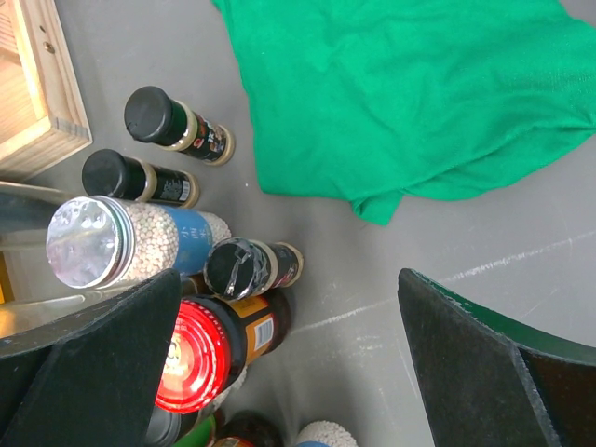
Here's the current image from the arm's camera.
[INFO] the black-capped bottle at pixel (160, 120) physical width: 4 centimeters.
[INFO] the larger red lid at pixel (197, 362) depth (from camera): 21 centimeters.
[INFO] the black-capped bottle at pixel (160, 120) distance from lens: 26 centimeters.
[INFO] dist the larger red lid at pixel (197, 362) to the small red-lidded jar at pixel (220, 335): 2 centimeters.
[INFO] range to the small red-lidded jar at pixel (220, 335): 21 centimeters.
